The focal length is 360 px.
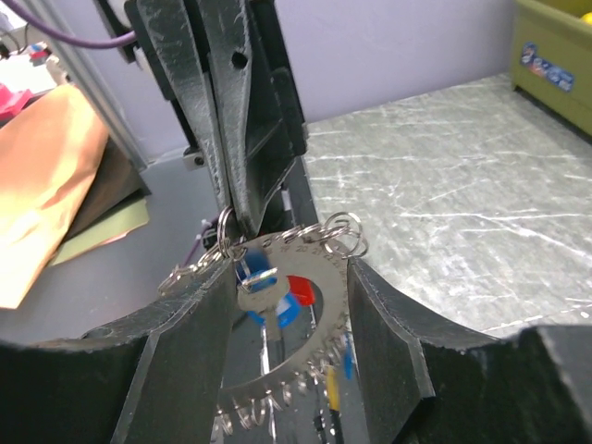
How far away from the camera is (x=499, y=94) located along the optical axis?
0.694 metres

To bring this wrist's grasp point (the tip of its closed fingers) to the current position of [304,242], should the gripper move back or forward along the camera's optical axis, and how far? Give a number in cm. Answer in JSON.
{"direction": "forward", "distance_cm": 3.3}

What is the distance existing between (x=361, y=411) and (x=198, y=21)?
1.230 feet

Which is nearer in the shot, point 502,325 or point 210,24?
point 210,24

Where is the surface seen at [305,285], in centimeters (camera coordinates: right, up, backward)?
(0.1, -3.5, -19.5)

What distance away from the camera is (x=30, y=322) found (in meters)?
0.543

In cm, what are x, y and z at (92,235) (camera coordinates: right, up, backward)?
(-37.6, -2.7, -64.7)

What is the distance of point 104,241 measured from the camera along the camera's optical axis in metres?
0.629

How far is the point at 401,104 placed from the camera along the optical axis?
2.432 feet

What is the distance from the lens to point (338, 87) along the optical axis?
75.2cm

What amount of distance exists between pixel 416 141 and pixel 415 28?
23.0 cm

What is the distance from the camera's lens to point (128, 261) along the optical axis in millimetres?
588

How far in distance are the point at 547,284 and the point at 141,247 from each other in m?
0.586

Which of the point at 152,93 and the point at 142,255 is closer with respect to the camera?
the point at 142,255

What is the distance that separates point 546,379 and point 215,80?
0.557 ft

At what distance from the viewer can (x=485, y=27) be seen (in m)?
0.712

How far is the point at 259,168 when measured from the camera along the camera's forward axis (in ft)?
0.619

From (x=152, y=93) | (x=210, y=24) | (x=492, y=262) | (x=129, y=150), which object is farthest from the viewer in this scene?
(x=129, y=150)

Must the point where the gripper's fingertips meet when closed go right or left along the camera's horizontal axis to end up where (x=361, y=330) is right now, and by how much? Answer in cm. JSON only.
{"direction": "right", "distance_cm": 2.3}

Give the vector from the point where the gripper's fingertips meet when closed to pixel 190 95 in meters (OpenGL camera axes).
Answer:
(-0.047, 0.076, -0.019)

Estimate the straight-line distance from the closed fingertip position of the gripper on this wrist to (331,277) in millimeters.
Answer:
46

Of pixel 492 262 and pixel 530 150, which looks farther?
pixel 530 150

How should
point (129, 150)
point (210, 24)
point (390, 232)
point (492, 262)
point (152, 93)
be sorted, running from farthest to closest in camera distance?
point (129, 150), point (152, 93), point (390, 232), point (492, 262), point (210, 24)

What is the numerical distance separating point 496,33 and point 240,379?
787mm

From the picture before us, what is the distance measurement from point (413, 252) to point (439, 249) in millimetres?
35

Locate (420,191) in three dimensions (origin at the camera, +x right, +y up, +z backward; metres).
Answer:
(0.183, 0.046, -0.567)

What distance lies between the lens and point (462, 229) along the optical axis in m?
0.502
